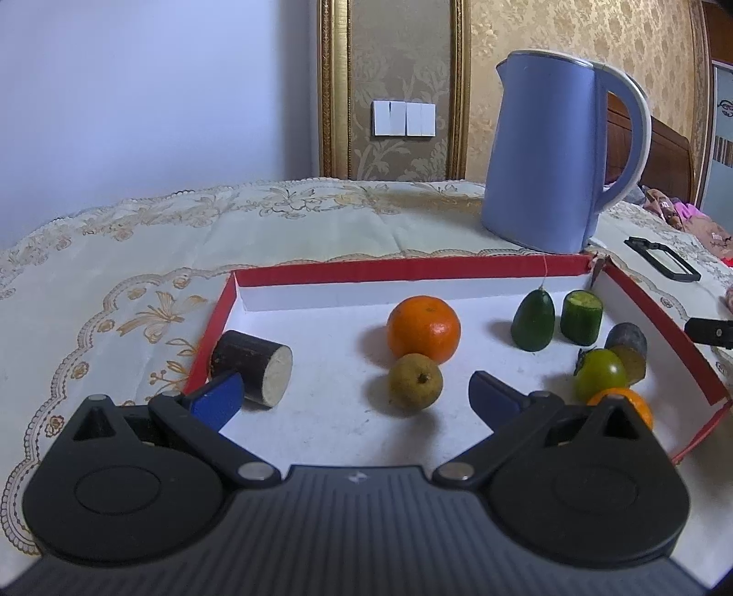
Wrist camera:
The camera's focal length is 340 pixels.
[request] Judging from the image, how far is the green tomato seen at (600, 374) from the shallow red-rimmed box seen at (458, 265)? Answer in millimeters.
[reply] Somewhere around 132mm.
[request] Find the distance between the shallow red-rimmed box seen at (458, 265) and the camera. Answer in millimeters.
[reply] Roughly 248mm from the viewpoint.
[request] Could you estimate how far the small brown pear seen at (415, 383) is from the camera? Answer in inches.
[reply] About 6.2in.
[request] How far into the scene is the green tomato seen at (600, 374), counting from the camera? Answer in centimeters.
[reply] It's about 15.1cm away.
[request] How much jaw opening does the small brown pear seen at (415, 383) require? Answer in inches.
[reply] The small brown pear seen at (415, 383): about 1.1in.
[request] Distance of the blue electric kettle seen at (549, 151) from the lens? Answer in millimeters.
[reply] That's 298mm.
